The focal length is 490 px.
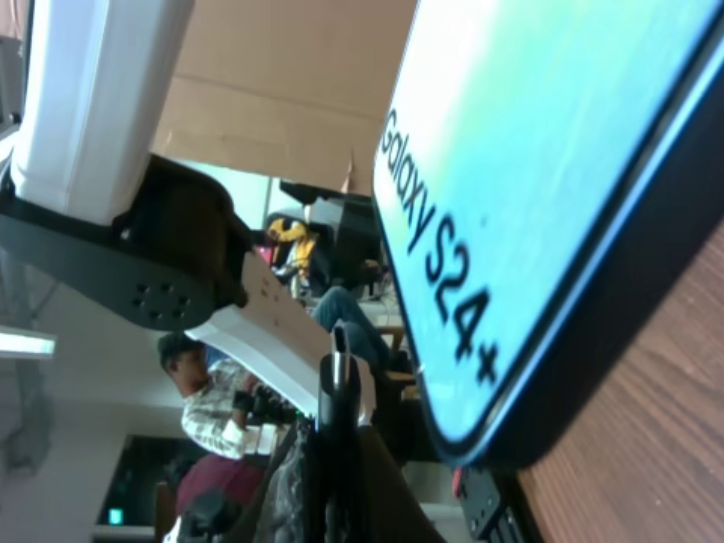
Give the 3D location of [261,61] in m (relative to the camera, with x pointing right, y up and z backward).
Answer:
(-0.170, 0.356, -0.818)

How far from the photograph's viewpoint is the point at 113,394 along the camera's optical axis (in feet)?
13.34

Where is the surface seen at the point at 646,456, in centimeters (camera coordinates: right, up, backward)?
(18.2, -11.8, -31.6)

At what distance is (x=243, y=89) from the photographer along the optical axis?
83.6 cm

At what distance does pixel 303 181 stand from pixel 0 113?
3039 millimetres

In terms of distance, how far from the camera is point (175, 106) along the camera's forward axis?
2.734 ft

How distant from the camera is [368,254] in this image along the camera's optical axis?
3583 mm

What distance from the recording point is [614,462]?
0.34 m

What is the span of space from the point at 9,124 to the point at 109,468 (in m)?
2.85

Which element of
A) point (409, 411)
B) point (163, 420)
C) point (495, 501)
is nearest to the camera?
point (495, 501)

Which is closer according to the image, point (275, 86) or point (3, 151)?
point (275, 86)

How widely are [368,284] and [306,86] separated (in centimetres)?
274.4

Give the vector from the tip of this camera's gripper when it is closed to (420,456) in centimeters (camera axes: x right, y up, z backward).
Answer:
(6.1, -15.0, -39.5)

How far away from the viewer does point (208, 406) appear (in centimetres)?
184.8

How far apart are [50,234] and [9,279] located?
3975 mm

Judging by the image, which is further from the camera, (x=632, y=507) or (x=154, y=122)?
(x=632, y=507)

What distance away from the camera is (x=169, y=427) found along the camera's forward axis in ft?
14.09

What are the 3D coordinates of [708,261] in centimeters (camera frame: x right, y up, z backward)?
(20.5, 0.6, -29.3)

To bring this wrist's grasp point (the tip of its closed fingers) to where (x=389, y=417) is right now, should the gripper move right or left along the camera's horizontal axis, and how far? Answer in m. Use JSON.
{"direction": "right", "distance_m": 0.028}

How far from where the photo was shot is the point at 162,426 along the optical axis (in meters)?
4.28

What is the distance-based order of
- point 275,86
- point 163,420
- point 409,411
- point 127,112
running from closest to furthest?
point 127,112, point 409,411, point 275,86, point 163,420

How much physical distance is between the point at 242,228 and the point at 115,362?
4170 millimetres

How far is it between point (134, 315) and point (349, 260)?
10.719ft

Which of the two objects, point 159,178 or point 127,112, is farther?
point 159,178

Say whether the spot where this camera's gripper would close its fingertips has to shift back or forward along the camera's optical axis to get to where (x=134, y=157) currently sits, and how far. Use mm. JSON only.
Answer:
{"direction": "forward", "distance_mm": 143}

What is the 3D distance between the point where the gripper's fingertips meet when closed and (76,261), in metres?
0.23

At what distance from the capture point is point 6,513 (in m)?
3.73
